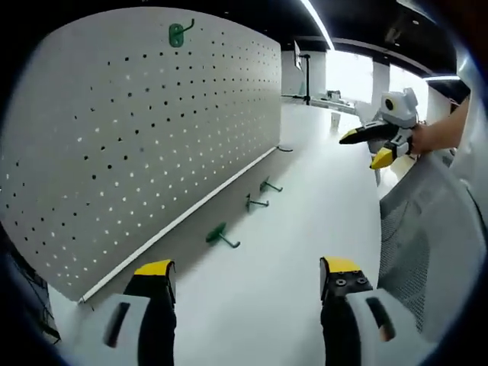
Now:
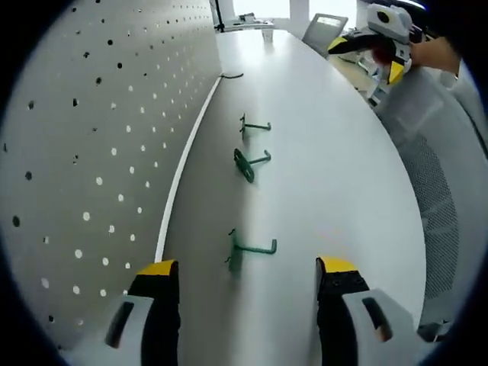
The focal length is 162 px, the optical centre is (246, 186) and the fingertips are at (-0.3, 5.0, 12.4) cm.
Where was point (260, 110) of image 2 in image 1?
[284, 177]
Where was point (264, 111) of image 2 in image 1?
[287, 179]
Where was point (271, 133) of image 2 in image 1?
[280, 194]
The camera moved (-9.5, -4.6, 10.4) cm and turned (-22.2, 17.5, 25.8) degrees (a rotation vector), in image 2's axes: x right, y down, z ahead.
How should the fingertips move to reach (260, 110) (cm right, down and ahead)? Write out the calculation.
In image 1: (284, 177)
Lens distortion: small
With the camera's turn undone = (284, 177) rotated by (22.2, -17.5, -25.8) degrees = (213, 105)
Parallax in x = 213 - 260 = -47 px
Pixels from centre = 213 - 246 = -33 px
Depth = (focal length * move right - pixels from centre * move ahead) / parallax = (162 * (-9.5) - (-33) * 10.4) / (-47) = (-1539 - (-343.2)) / (-47) = -1195.8 / (-47) = 25.4 cm
Right of the camera: about 2.4 cm
Down from the camera: about -13.0 cm
Offset = (right, down, depth) - fingertips = (2.4, -13.0, 25.4) - (-0.3, 5.0, 12.4) = (2.7, -18.0, 13.0) cm
If I closed now, would that point be between the fingertips? no
